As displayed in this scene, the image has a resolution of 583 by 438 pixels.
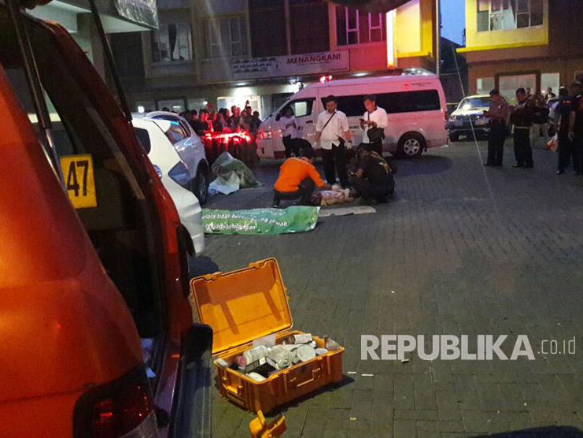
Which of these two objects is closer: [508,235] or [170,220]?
[170,220]

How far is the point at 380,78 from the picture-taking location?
1841 cm

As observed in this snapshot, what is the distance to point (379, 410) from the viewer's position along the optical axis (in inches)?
145

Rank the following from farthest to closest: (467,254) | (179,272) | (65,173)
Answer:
(467,254) → (179,272) → (65,173)

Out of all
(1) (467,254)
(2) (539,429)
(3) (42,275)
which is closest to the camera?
(3) (42,275)

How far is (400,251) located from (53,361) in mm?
6244

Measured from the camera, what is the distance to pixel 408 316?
5140mm

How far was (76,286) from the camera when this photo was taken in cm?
137

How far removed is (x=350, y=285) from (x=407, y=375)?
6.44 feet

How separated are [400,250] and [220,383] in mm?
3878

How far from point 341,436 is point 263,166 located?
1584 centimetres

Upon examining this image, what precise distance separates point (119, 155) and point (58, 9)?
969 cm

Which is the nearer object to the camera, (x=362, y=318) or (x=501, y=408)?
(x=501, y=408)

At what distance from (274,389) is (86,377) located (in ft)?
7.99

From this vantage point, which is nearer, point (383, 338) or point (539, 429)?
point (539, 429)

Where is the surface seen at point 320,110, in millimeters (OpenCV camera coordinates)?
(820, -3052, 18026)

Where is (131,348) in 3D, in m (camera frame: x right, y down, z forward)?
(-0.37, 0.30, 1.48)

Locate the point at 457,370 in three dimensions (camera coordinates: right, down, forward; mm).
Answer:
(1081, 987, 4173)

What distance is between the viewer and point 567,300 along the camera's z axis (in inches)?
209

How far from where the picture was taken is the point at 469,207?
991cm

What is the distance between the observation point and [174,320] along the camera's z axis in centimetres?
264

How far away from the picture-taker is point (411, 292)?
577 cm

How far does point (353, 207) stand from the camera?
1026 centimetres
